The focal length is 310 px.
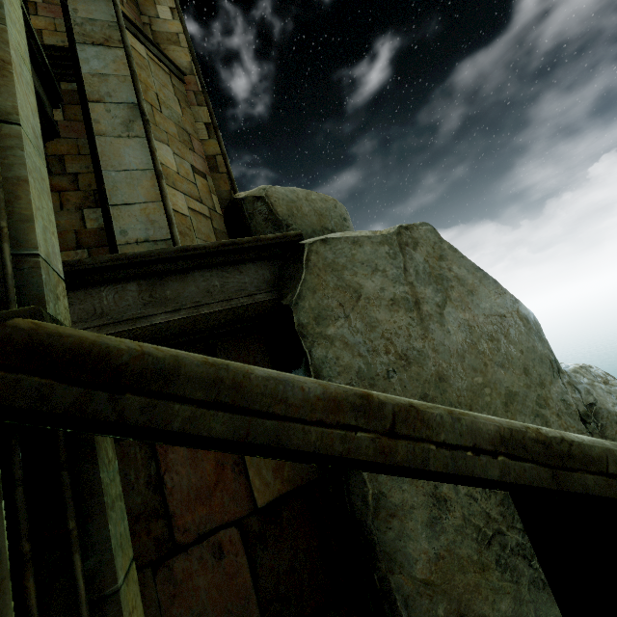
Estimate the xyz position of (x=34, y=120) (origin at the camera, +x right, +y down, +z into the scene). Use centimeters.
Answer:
(-126, -86, 142)

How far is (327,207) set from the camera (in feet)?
19.5

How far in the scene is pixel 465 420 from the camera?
1053mm

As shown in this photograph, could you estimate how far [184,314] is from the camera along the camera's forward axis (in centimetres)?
354

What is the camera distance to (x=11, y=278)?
3.33 feet

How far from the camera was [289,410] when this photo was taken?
878 millimetres

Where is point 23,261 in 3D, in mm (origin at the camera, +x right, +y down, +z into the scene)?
(-986, -162, 1067)

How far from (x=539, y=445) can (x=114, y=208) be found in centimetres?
470

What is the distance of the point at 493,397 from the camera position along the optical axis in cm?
372

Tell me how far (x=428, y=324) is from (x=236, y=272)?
8.31ft

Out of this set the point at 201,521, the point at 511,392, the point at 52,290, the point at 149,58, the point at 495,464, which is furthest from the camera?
the point at 149,58

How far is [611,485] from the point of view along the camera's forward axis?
1169mm

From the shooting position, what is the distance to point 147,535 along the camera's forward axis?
293cm

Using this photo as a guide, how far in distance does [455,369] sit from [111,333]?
385 cm

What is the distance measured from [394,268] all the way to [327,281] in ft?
2.90

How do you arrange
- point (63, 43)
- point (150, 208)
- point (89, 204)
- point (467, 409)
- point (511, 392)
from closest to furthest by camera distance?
point (467, 409)
point (511, 392)
point (150, 208)
point (89, 204)
point (63, 43)

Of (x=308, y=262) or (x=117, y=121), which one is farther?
(x=117, y=121)

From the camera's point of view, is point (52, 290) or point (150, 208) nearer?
point (52, 290)

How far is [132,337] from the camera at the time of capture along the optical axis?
3.26 meters

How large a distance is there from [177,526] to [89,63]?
621cm

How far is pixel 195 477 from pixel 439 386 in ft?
9.25

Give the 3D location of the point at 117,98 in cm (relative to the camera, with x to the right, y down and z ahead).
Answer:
(-277, -303, 446)

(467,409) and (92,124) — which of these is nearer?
(467,409)
